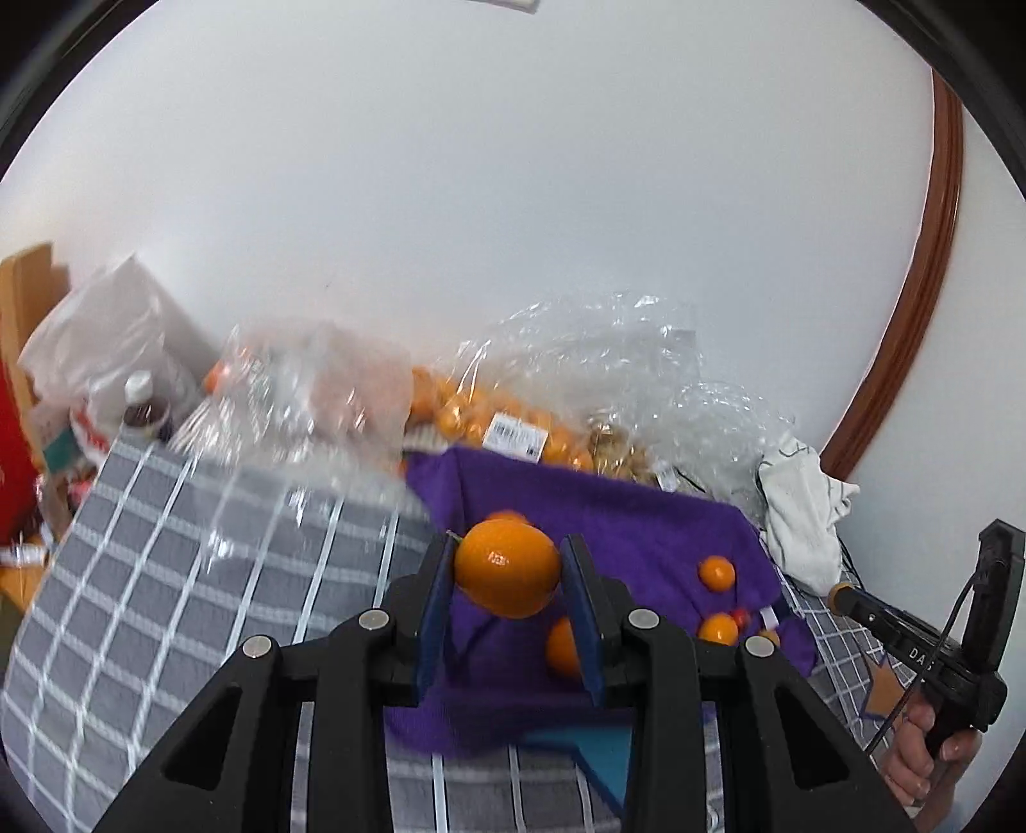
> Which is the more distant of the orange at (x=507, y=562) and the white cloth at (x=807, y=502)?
white cloth
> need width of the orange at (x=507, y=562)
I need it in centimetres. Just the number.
3.0
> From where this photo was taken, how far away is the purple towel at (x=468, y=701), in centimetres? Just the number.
16.3
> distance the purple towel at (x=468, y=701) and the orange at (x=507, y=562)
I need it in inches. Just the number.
4.4
